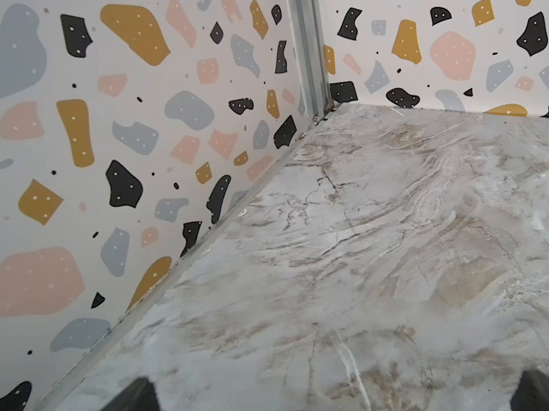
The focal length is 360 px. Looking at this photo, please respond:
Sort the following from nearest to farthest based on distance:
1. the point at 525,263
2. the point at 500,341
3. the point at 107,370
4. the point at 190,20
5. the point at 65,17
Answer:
1. the point at 500,341
2. the point at 525,263
3. the point at 107,370
4. the point at 65,17
5. the point at 190,20

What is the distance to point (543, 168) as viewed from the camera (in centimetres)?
31.3

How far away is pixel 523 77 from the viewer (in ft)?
1.320

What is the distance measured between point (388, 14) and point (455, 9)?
85 mm

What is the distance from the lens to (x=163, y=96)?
374mm

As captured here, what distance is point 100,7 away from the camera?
12.46 inches

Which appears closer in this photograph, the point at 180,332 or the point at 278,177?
the point at 180,332

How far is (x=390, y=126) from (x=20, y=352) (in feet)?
1.336

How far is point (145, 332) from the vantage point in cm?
28.9

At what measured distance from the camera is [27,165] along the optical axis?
0.299m

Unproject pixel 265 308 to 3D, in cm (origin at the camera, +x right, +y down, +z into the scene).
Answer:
(-0.4, 7.1, 27.6)

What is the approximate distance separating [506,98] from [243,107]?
340mm

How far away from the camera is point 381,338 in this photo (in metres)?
0.231

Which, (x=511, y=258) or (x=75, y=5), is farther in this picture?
(x=75, y=5)

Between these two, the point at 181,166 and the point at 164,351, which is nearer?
the point at 164,351

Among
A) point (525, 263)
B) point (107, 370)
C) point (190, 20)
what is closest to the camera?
point (525, 263)

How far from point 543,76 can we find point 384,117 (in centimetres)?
19.7

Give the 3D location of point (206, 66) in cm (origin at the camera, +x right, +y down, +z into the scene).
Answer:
(-7.0, -14.1, 40.8)

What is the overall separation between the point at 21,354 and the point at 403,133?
15.92 inches

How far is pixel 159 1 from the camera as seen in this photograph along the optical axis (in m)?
0.354

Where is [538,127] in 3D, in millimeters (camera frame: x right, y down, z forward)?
(298, -81, 364)

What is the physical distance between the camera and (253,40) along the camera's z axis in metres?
0.455

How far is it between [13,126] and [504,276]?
1.177ft
